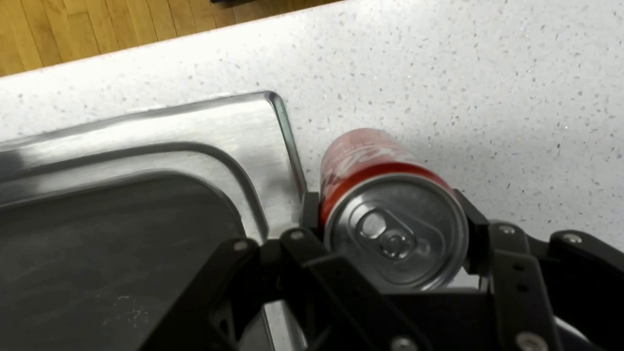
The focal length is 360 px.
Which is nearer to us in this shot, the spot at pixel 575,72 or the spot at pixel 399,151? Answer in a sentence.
Comparing the spot at pixel 575,72 with the spot at pixel 399,151, the nearer to the camera is the spot at pixel 399,151.
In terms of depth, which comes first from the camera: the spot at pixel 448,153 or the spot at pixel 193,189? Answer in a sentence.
In this photo, of the spot at pixel 448,153 and the spot at pixel 193,189, the one closer to the camera is the spot at pixel 448,153.
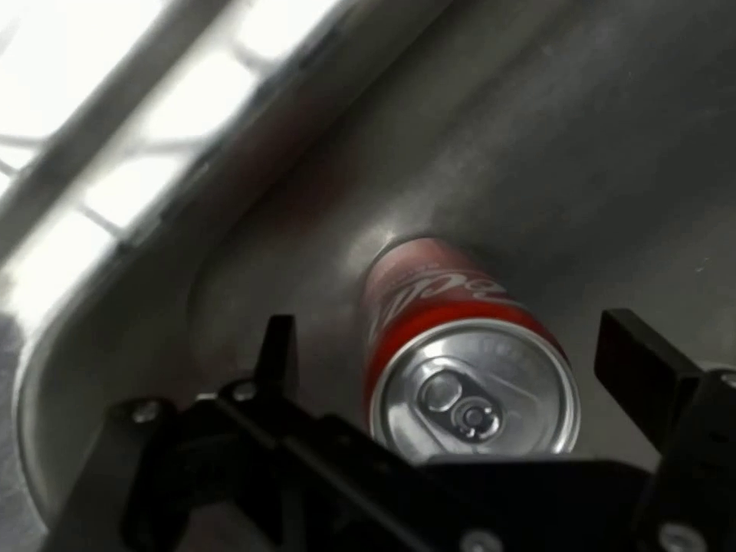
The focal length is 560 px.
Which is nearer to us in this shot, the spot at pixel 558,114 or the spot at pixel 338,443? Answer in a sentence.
Comparing the spot at pixel 558,114 with the spot at pixel 338,443, the nearer to the camera is the spot at pixel 338,443.
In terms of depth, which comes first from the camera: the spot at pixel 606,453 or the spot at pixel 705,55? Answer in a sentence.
In this photo, of the spot at pixel 606,453 and the spot at pixel 705,55, the one closer to the camera is the spot at pixel 705,55.
